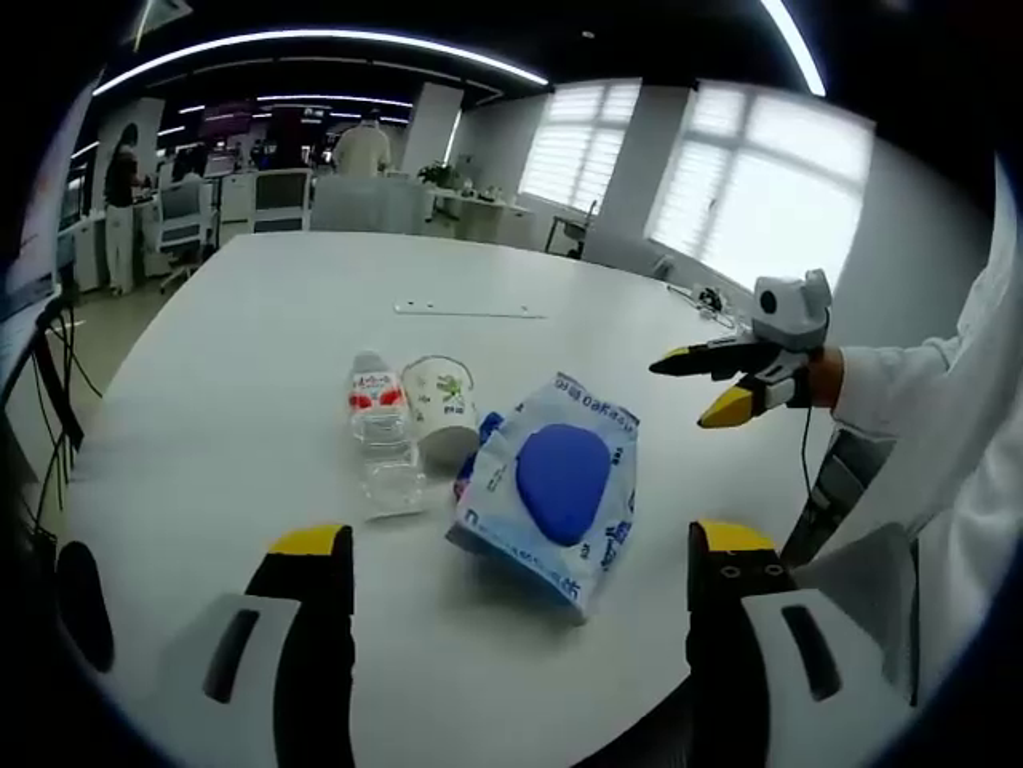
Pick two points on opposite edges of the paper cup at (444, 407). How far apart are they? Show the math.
Actual size ≈ 10.4 cm
Endpoints: (430, 355), (460, 466)
Size in pixels = sqrt((460 - 430)^2 + (466 - 355)^2) = 115 px
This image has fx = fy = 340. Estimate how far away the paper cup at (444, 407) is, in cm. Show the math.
Distance from the camera = focal length * actual size / size in pixels = 340 * 10.4 / 115 = 30.7 cm
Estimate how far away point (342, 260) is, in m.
0.660
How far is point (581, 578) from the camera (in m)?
0.191
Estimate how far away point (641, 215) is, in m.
2.707
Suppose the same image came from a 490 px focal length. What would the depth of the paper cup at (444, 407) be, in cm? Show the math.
Distance from the camera = focal length * actual size / size in pixels = 490 * 10.4 / 115 = 44.3 cm
